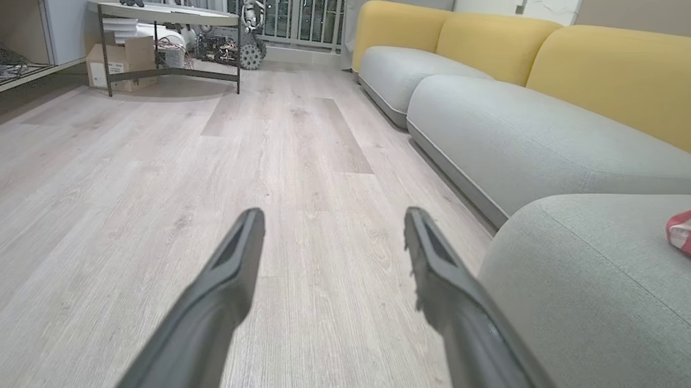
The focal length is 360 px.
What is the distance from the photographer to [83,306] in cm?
70.6

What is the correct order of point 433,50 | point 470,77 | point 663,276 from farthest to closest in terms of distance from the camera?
point 433,50, point 470,77, point 663,276

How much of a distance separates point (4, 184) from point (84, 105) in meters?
0.87

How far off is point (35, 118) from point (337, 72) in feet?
8.04

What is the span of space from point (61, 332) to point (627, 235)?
3.167 feet

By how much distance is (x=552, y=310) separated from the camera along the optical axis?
1.765ft

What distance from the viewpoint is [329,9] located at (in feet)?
12.28

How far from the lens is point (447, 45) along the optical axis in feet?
8.97

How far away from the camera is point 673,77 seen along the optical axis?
3.718ft

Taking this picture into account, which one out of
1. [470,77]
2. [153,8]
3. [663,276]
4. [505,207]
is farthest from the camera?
[153,8]

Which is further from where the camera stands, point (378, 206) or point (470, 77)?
point (470, 77)

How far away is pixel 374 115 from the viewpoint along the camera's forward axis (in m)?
2.22

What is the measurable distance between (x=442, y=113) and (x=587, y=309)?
1.11m

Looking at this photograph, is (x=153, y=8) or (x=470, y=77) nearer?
(x=470, y=77)

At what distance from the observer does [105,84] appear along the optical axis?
1962 mm

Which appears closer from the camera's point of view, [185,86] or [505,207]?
[505,207]

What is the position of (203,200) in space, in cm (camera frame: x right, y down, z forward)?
(-44.2, 1.8, 110.9)

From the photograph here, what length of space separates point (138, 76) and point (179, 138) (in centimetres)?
84.0

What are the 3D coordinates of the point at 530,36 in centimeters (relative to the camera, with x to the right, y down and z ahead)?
(97.9, -83.6, 184.1)

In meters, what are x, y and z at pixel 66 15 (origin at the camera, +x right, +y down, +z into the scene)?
(-1.380, -0.880, 1.659)

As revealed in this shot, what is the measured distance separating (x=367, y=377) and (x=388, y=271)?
30.6 centimetres

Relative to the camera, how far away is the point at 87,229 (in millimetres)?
911

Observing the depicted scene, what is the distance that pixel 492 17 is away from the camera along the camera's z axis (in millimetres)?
2258
